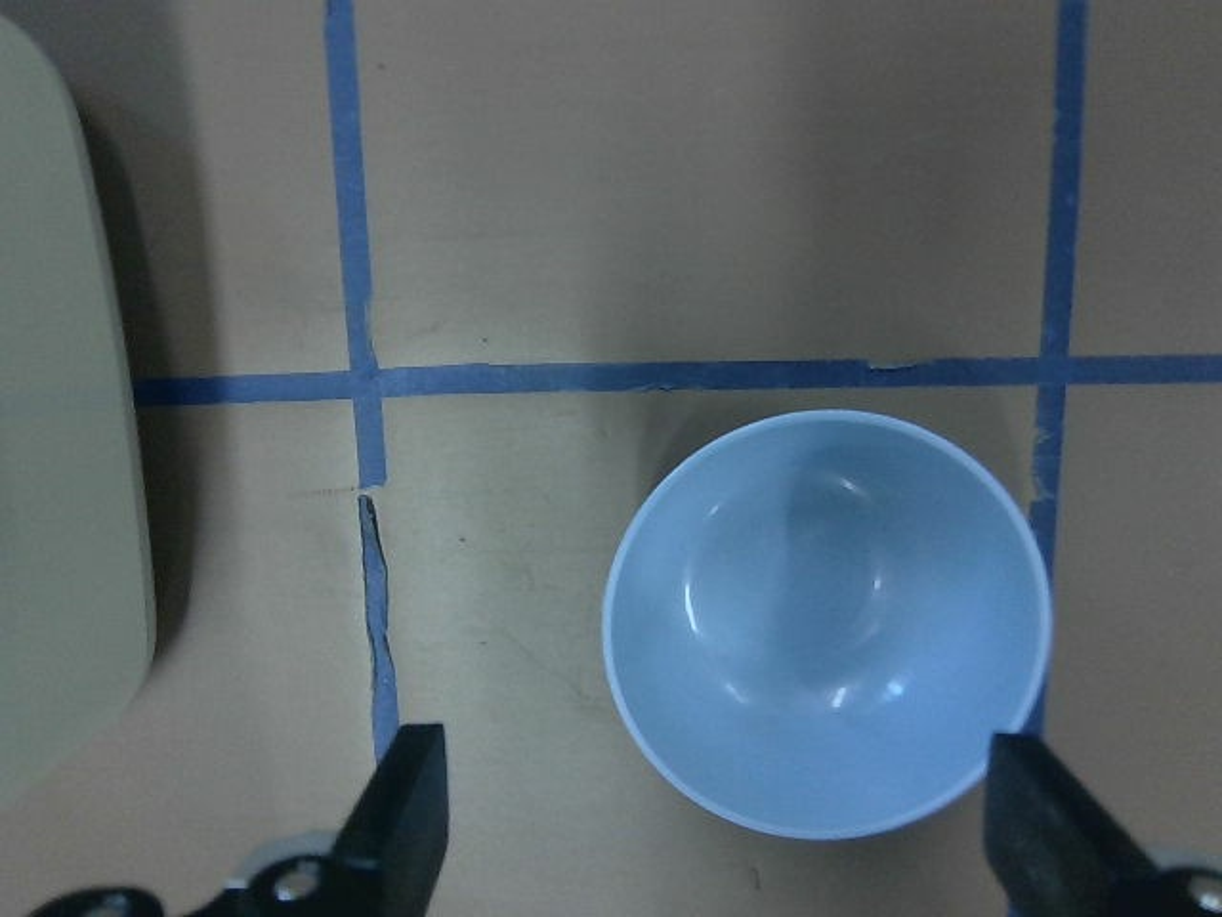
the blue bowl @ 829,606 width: 5.3 in.
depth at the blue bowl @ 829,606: 12.5 in.
